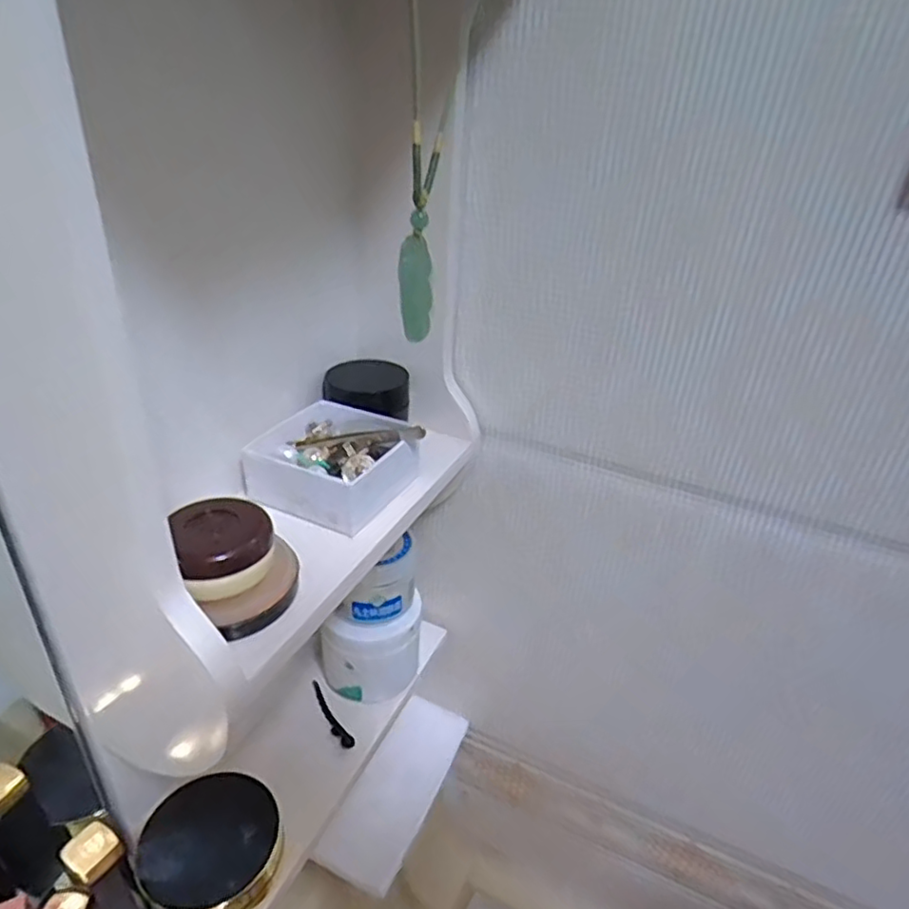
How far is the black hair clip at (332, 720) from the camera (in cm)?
43.6
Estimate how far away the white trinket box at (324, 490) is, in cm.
34.2
